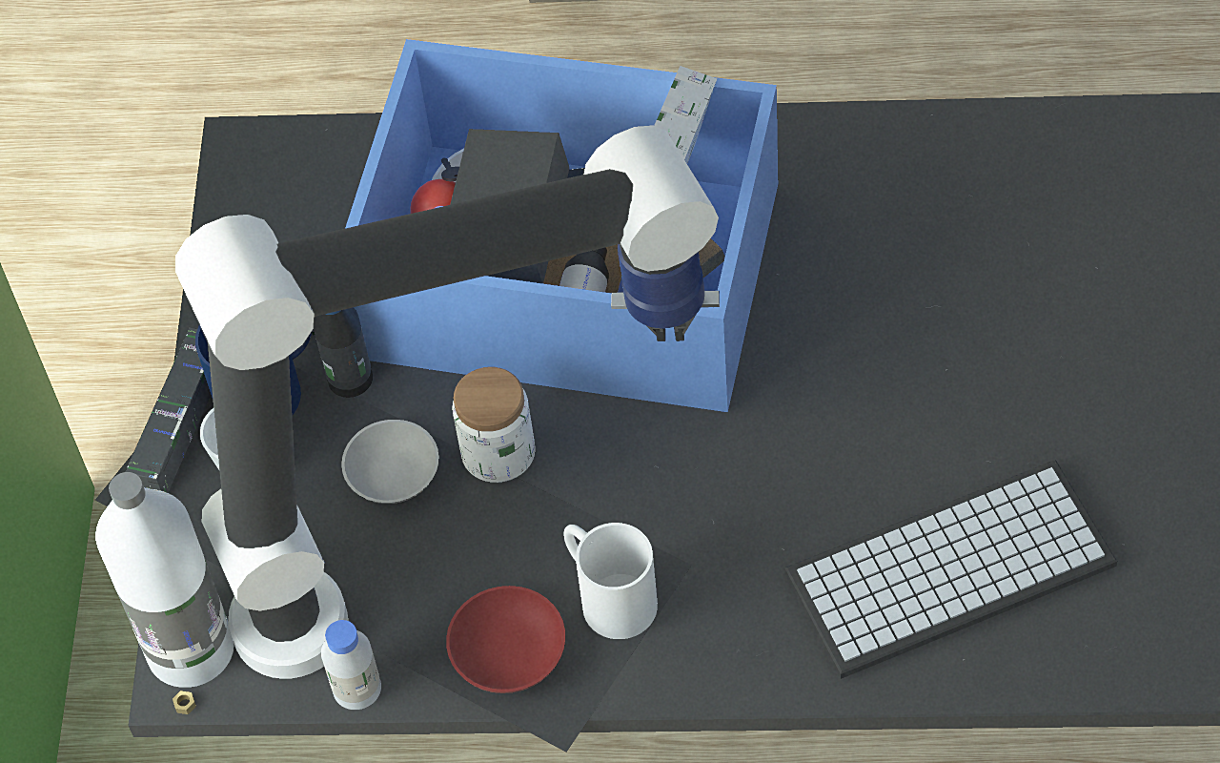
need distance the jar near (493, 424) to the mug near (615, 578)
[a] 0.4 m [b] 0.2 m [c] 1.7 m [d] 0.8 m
[b]
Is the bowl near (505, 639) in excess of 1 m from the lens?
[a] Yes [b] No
[a]
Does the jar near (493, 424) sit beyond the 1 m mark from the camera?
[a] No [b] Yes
[b]
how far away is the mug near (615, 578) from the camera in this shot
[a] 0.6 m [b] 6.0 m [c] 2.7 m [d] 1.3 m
[c]
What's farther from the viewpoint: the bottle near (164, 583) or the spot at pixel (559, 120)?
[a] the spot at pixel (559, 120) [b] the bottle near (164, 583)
[a]
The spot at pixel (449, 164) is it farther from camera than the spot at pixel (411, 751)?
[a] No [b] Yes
[a]
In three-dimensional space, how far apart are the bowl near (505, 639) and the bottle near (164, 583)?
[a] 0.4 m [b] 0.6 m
[a]
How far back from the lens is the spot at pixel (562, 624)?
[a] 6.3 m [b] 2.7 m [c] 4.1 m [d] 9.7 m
[b]
